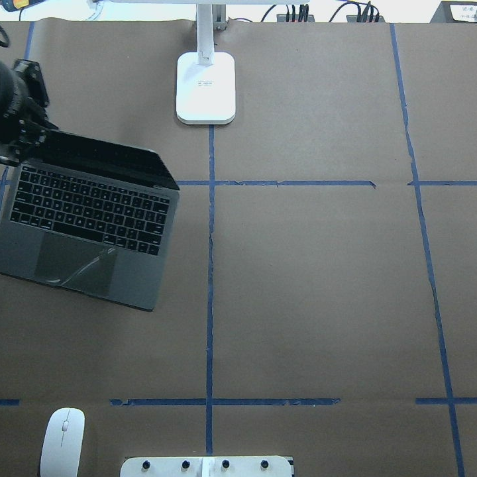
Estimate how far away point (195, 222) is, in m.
0.867
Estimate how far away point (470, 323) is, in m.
0.804
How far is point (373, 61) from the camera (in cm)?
100.7
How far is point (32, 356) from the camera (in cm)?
77.9
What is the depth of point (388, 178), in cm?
90.2
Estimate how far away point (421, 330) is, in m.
0.800
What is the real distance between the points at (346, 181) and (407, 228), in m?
0.143
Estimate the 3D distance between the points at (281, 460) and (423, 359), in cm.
29.3
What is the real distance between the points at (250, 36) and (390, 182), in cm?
44.7
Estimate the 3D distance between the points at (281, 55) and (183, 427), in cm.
77.5
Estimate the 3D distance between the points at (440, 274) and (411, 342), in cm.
13.8
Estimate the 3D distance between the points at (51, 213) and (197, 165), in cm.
28.6
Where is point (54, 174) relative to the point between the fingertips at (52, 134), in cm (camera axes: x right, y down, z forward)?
-6.5, 2.9, 18.9
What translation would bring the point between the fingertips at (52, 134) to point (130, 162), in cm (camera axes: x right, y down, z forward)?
7.1, 0.7, 18.9
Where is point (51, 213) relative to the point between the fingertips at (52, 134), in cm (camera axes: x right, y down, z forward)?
-7.0, 9.8, 18.7
